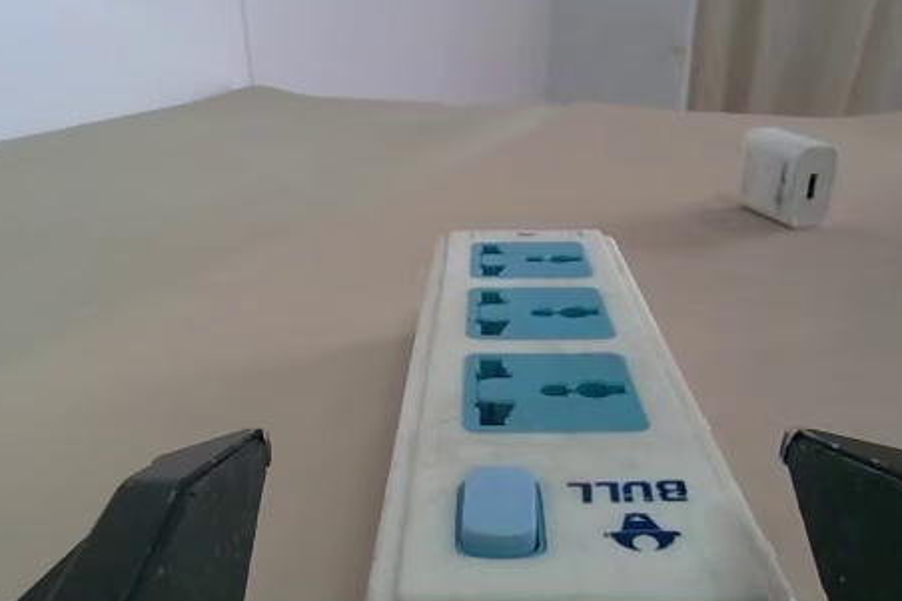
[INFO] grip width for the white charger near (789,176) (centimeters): 4.3
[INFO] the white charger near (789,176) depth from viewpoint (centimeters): 33.7
